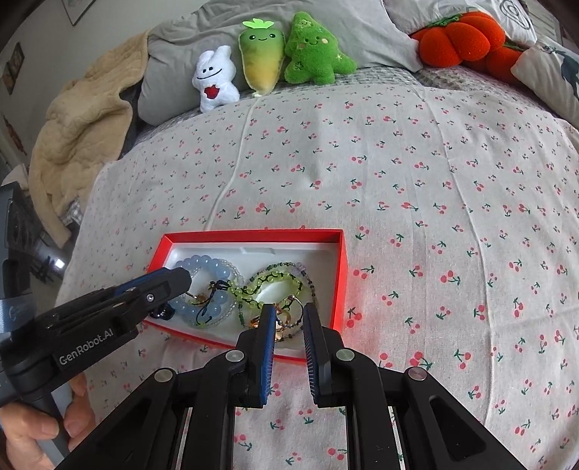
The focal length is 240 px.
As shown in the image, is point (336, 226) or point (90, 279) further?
point (90, 279)

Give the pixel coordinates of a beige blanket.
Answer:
(79, 135)

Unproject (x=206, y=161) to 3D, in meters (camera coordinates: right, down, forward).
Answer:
(-0.136, -0.122, 0.358)

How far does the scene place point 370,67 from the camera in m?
0.491

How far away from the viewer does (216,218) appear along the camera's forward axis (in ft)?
0.911

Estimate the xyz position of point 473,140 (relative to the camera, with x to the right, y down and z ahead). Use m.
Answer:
(0.250, -0.135, 0.231)

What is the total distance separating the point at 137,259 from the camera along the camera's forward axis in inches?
11.17

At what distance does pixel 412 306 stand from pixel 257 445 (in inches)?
6.51

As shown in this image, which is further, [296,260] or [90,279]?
[90,279]

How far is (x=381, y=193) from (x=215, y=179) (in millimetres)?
235

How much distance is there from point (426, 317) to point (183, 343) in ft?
0.724

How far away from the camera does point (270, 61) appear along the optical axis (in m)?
0.432

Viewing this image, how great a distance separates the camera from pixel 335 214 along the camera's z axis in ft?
0.738

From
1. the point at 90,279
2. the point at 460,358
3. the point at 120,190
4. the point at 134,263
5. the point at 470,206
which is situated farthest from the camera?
the point at 120,190

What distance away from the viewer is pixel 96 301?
0.124 meters

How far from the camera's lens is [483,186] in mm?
204

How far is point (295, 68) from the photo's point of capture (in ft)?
1.418

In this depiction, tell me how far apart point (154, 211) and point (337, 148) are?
29.0 cm
